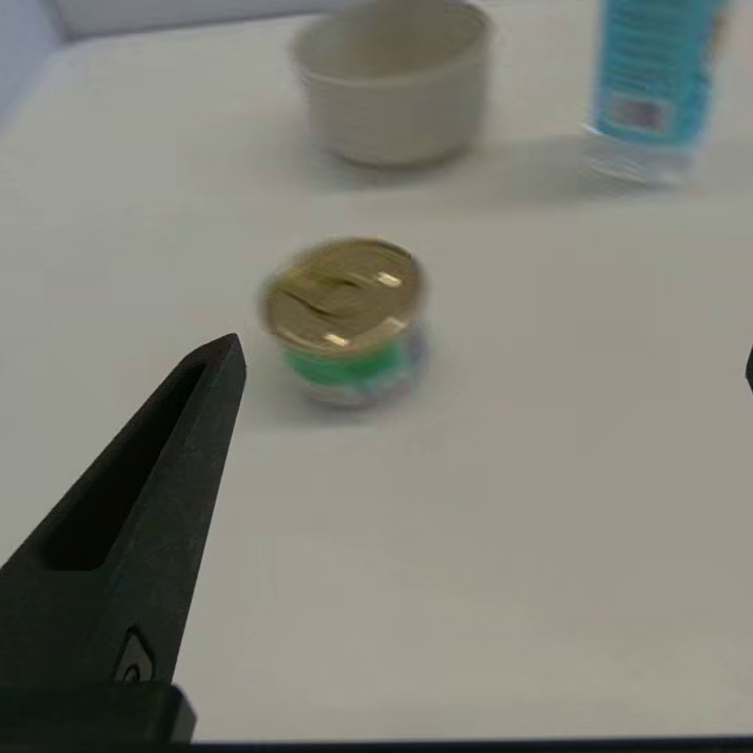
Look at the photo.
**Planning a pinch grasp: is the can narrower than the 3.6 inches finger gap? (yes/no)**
yes

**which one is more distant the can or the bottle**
the bottle

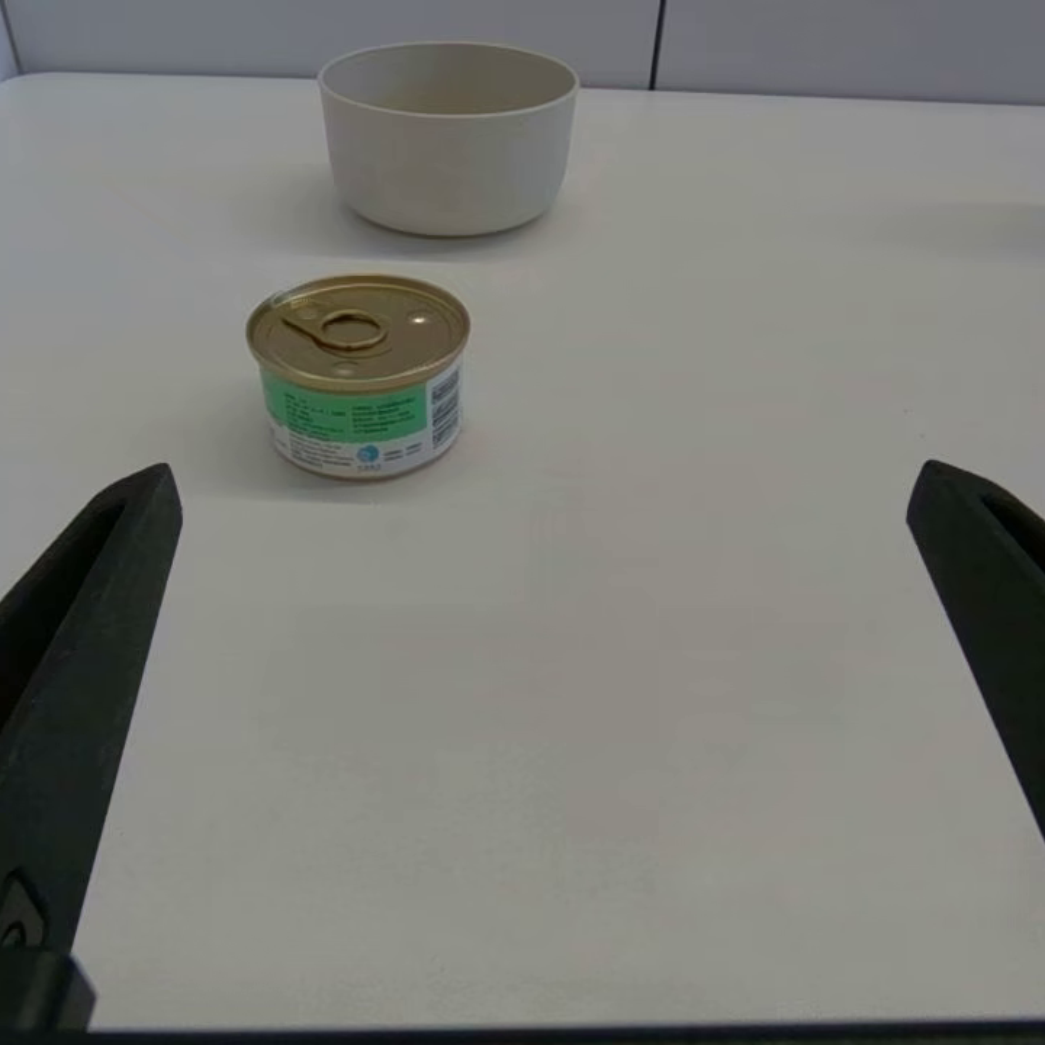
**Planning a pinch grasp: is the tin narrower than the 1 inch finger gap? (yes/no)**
no

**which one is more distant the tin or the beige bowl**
the beige bowl

